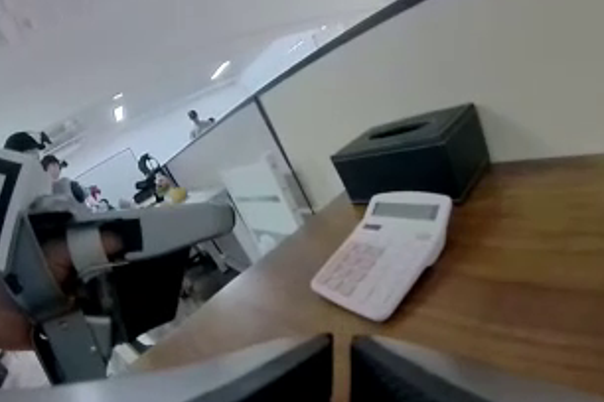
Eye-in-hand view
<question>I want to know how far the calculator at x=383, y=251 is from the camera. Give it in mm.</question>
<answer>About 305 mm from the camera.</answer>
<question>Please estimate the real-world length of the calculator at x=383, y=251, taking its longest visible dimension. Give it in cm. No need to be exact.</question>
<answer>close to 15 cm</answer>
